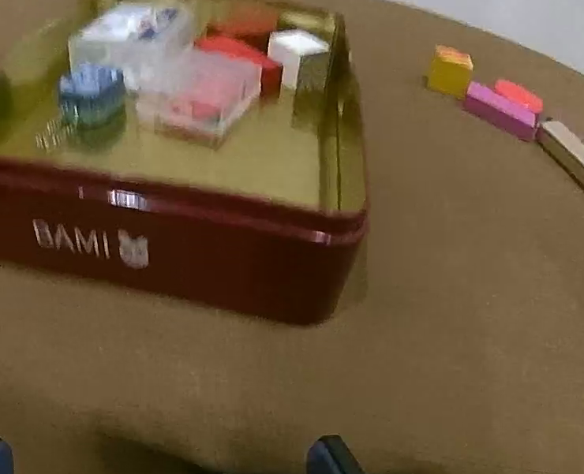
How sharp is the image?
Somewhat blurry

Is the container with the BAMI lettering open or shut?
It is open at the top.

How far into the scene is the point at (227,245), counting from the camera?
5.7 inches

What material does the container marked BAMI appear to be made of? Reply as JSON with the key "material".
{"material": "metal"}

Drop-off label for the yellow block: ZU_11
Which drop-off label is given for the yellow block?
The yellow block's drop-off label is ZU_11.

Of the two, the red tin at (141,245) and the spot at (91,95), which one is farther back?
The spot at (91,95)

